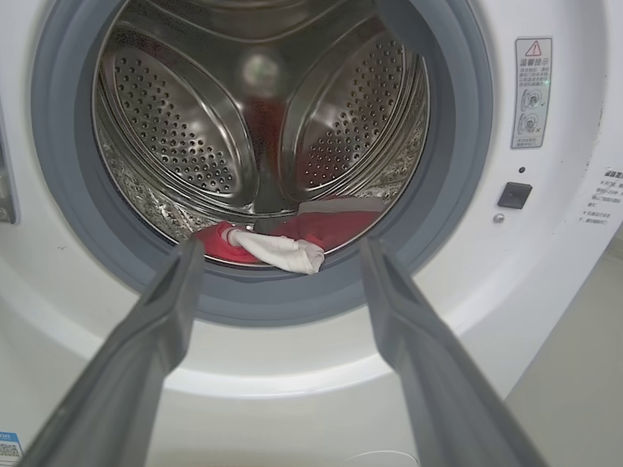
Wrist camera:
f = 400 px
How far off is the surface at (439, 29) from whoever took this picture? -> 26.5 cm
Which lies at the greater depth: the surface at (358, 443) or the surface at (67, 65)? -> The surface at (358, 443)
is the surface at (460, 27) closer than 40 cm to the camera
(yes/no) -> Yes
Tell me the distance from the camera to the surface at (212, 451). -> 45.8 cm
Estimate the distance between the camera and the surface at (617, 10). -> 25.6 cm
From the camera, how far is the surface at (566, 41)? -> 27.9 cm
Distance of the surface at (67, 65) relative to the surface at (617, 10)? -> 35.8 cm
